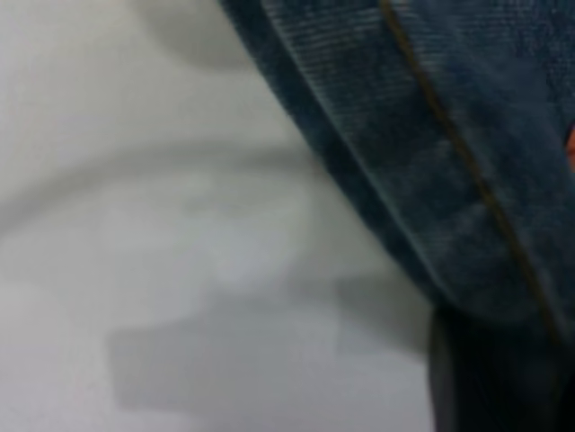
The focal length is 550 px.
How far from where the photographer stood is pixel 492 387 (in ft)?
0.310

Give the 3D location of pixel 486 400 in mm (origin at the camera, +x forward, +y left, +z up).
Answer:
(90, -31, -29)

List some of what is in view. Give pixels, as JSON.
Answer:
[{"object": "leg hem", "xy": [404, 180]}]

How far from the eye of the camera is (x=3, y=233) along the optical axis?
11.6 cm

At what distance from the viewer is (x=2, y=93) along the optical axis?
108 millimetres

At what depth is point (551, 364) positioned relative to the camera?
10.5 cm

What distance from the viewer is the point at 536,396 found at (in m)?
0.108

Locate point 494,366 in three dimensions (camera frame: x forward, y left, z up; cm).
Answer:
(10.4, -3.8, -2.7)

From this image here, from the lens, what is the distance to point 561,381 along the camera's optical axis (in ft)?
0.331

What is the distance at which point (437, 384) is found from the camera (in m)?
0.117

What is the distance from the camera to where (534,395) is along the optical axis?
0.108 meters
